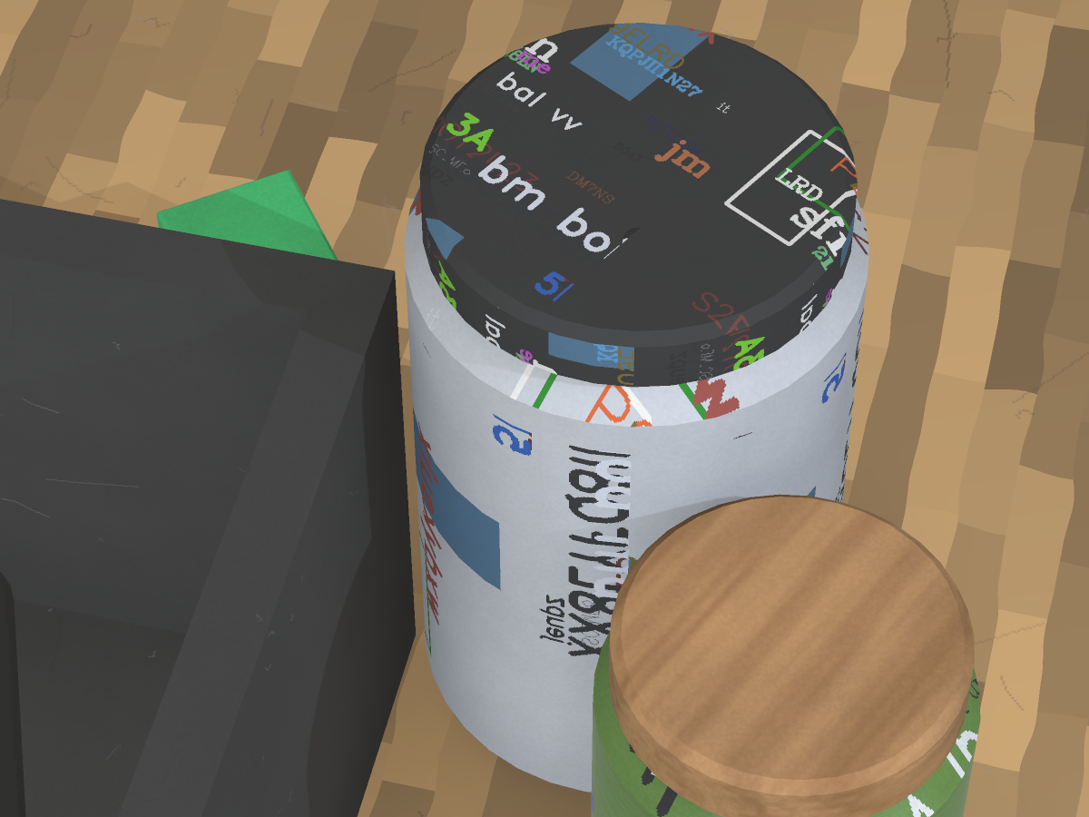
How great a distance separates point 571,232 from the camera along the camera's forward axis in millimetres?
598

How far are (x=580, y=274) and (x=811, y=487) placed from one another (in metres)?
0.07

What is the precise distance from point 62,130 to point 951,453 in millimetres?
232

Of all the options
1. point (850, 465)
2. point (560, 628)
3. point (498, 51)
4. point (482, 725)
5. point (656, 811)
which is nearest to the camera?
point (656, 811)

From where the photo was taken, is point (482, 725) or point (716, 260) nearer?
point (716, 260)

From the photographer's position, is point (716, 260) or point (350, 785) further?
point (350, 785)

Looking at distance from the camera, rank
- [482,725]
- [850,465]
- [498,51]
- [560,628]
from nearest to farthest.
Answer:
[560,628]
[482,725]
[850,465]
[498,51]

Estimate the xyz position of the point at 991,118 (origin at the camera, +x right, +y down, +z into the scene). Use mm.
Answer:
(109, -71, 820)

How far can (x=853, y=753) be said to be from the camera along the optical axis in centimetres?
57.6

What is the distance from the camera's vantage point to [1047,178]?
80.7 cm

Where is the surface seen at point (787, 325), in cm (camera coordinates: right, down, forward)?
(4.3, -1.5, 59.5)

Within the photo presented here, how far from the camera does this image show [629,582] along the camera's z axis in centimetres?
59.9

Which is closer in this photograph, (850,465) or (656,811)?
(656,811)

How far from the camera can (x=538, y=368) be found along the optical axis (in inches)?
23.56

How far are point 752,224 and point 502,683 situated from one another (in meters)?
0.12

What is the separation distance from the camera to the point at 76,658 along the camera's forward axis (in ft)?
2.35

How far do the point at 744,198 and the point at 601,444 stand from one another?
5.1 centimetres

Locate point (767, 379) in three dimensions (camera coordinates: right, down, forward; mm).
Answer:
(40, -5, 600)

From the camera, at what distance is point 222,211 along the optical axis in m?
0.76

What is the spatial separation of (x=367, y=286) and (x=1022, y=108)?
0.818ft

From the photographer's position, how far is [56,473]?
2.251 ft

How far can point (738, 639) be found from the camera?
59.0cm

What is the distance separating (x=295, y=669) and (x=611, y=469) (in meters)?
0.07
